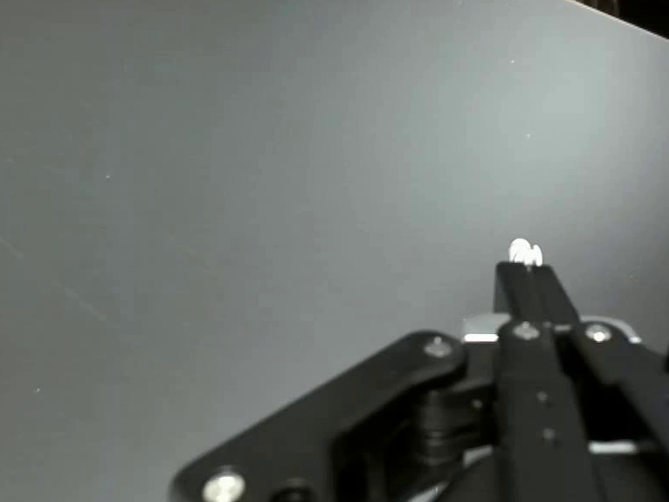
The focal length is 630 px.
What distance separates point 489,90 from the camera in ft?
1.209

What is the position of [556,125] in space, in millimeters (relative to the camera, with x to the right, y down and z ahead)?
(129, -73, 354)

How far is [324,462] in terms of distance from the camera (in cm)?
9.4

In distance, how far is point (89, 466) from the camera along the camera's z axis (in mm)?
381

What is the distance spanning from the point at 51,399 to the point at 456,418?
0.335m

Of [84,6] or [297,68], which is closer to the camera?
[297,68]

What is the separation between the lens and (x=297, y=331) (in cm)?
36.7

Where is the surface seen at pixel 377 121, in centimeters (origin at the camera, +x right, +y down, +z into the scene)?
(2.7, -7.8, 38.2)

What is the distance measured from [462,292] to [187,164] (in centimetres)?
18.9

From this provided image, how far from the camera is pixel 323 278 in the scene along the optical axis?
0.370m

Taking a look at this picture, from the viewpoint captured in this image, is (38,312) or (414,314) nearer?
(414,314)

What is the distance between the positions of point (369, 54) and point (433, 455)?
0.315m

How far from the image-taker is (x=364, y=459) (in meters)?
0.102

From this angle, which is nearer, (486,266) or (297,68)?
(486,266)

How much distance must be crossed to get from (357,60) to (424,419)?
31.2 centimetres

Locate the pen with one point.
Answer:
[524,251]

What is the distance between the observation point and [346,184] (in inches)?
14.92

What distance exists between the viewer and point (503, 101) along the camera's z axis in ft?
1.197
